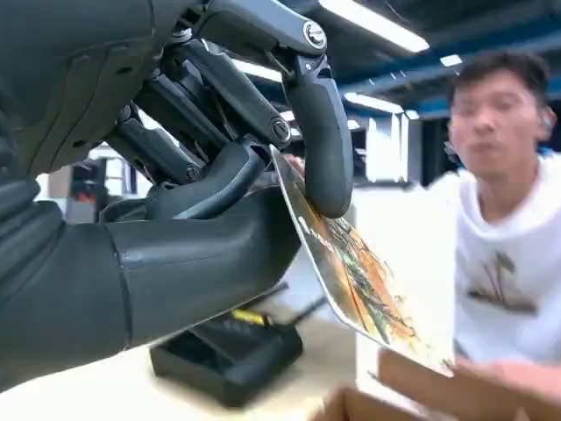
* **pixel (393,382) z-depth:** 10.1 inches
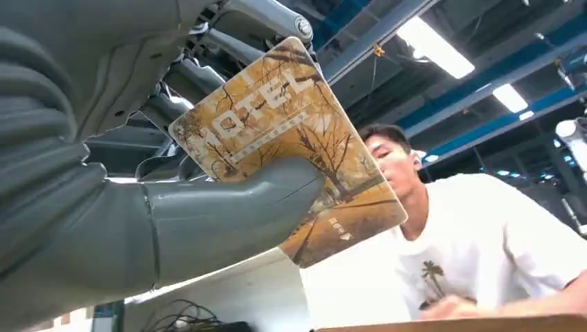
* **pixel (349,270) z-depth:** 17.8 inches
